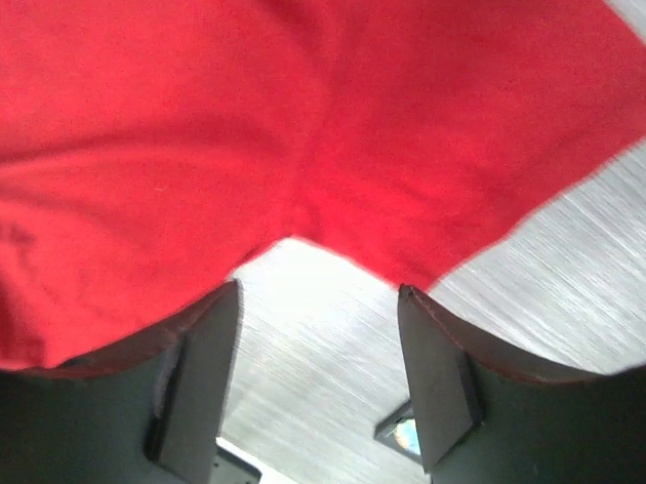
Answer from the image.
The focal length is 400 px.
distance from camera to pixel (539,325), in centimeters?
Depth: 27.7 centimeters.
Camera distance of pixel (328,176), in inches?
Somewhere near 9.7 inches.
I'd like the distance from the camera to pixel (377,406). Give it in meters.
Roughly 0.344 meters from the viewpoint.
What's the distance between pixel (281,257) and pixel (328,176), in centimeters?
Around 7.3 centimeters, point to point.
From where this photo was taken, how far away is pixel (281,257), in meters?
Roughly 0.287 meters.
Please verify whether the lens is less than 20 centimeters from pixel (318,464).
no
